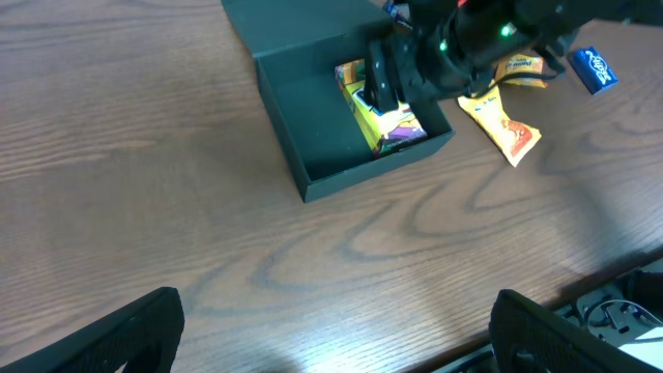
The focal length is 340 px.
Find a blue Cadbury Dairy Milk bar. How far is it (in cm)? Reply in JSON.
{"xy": [595, 73], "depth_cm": 54.7}
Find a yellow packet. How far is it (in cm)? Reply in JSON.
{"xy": [514, 136], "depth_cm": 49.6}
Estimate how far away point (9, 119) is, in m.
0.436
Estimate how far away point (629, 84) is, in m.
0.579
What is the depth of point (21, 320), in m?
0.373
